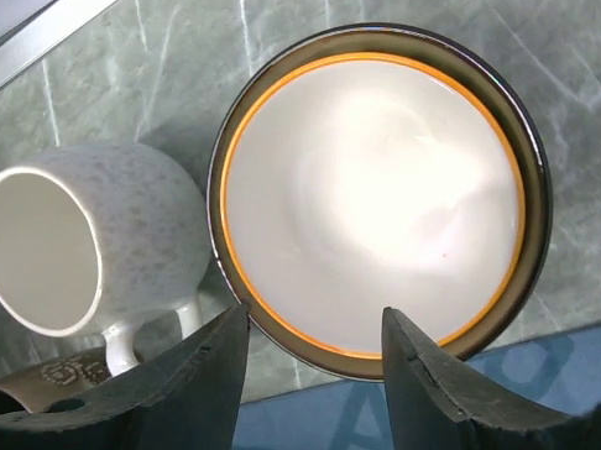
- the wider brown-rimmed ceramic bowl seen at [302, 114] from gripper fingertips: 7.8 cm
- the white mug seen at [61, 219] distance from lens: 25.3 cm
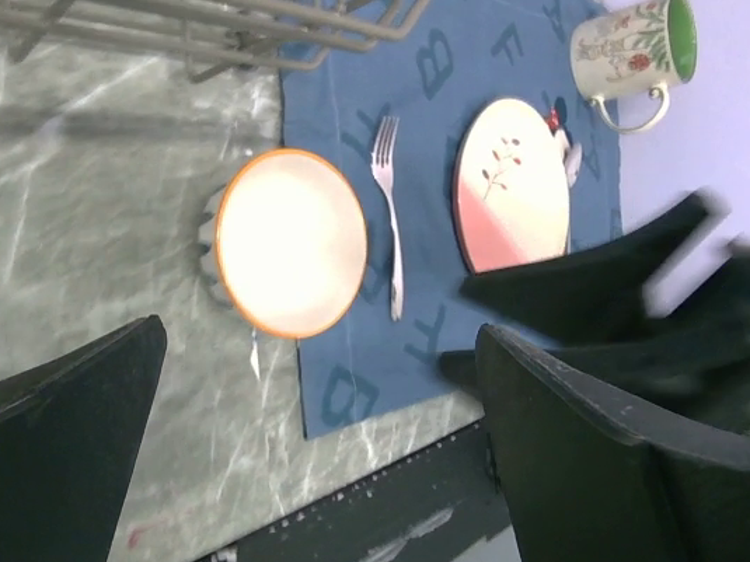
- the orange-rimmed bowl seen at [292, 241] from gripper fingertips: 20.1 cm
